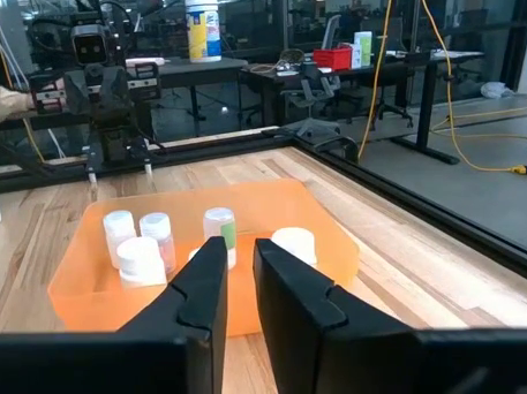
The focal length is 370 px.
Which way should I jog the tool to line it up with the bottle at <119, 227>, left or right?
left
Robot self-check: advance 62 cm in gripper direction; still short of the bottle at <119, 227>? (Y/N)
N
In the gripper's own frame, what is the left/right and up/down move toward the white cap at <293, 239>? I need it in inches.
2.3 in to the right, 3.6 in down
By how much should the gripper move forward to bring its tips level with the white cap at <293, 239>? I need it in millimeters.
180 mm
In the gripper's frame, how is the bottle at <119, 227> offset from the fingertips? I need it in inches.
4.1 in to the left, 4.7 in down, 10.0 in forward
